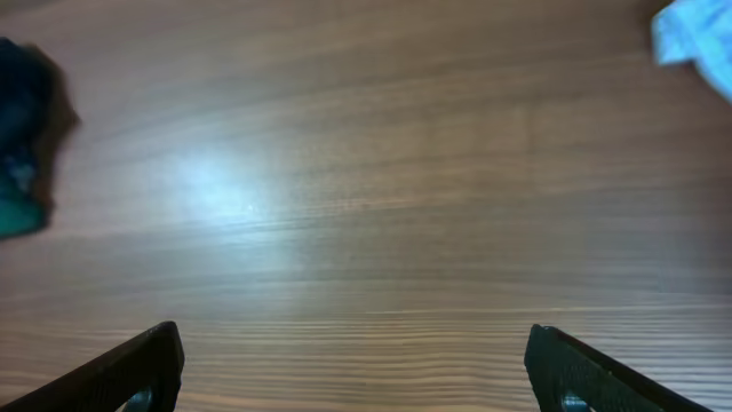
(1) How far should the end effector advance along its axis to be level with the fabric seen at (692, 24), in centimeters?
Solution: 31.7 centimeters
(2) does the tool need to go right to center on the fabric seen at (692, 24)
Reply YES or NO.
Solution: YES
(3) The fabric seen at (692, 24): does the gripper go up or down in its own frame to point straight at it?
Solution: up
